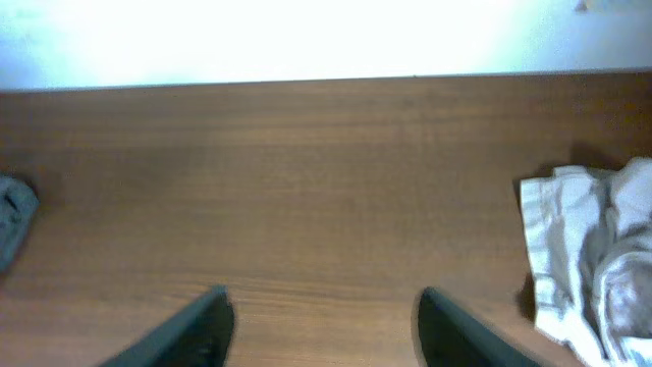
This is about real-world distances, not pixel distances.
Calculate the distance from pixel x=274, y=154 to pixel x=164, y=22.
approx. 0.283 m
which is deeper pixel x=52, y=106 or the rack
This photo doesn't show any rack.
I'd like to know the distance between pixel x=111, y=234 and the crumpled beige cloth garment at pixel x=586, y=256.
approx. 0.717 m
